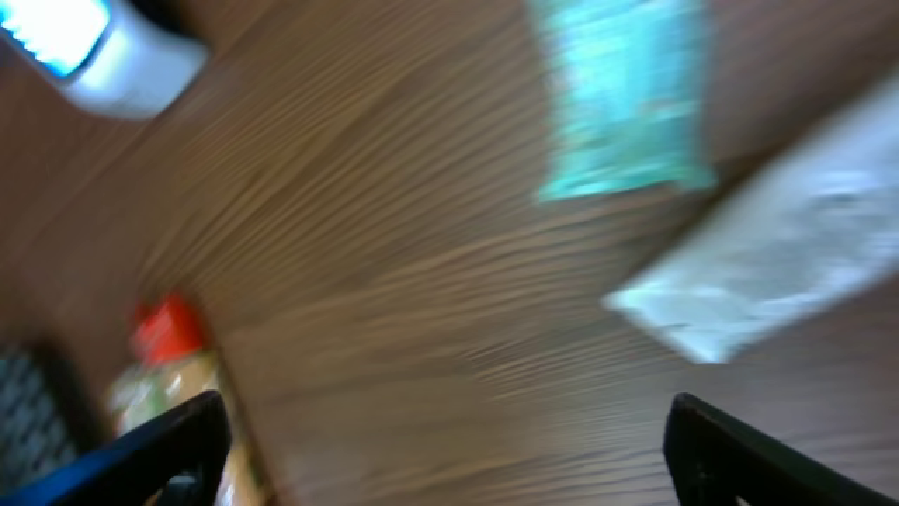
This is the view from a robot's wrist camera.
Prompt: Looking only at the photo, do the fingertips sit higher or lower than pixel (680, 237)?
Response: lower

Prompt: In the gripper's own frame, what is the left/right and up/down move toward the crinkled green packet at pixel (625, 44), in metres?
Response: right: 0.095 / up: 0.071

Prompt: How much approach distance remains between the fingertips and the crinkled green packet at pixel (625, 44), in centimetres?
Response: 19.4

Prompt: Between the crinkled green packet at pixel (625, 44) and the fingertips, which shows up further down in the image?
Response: the fingertips

